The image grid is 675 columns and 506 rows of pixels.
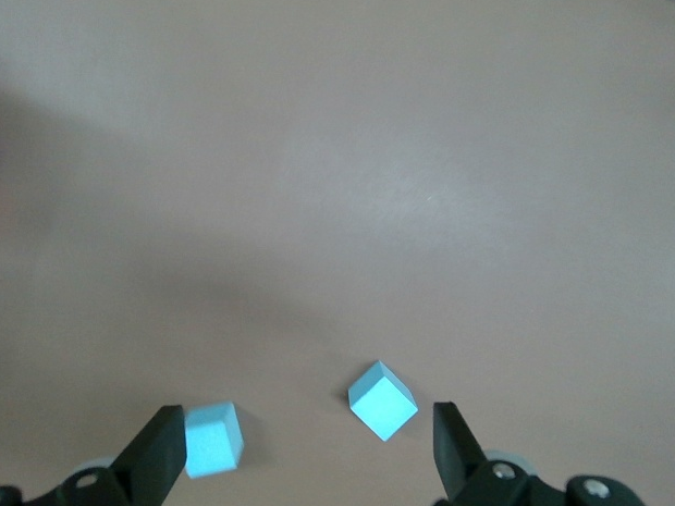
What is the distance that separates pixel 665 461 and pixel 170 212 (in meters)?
0.756

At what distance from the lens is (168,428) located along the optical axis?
133mm

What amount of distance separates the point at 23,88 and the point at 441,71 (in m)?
0.520

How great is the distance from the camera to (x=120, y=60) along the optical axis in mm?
518

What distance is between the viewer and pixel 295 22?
51.9 centimetres

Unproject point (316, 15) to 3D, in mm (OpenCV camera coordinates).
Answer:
(-26, -294, 519)

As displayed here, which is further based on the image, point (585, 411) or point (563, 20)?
point (585, 411)

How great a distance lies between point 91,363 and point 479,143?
581 mm

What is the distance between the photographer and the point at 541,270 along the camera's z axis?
21.82 inches

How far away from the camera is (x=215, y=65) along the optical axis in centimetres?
52.1

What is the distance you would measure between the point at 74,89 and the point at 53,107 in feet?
0.112

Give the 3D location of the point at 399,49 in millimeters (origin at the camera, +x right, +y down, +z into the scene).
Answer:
(77, -255, 526)

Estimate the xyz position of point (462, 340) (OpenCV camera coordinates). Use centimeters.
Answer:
(16.6, 11.6, 56.0)

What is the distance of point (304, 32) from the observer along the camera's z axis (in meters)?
0.521

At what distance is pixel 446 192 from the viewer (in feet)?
1.778

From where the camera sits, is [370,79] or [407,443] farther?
[407,443]

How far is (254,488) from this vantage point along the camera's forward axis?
0.571 metres

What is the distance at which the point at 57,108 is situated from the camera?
1.710ft

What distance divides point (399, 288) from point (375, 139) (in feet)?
0.636

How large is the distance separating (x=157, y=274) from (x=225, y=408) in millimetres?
195
